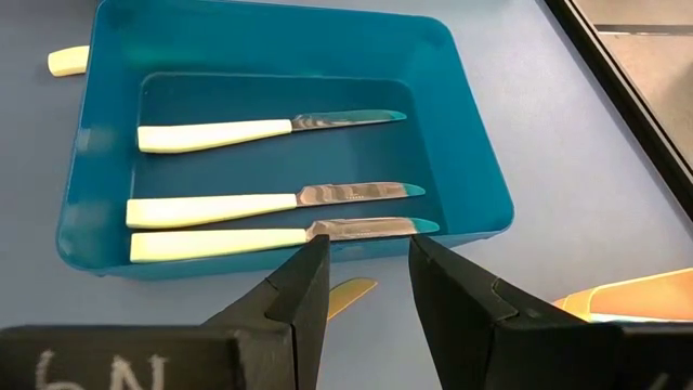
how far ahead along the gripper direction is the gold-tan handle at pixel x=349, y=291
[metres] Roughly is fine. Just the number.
0.11
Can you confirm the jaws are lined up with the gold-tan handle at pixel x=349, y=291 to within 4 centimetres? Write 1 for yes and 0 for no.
0
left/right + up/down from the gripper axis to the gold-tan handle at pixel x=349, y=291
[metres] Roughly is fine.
left by 0.01 / down by 0.10
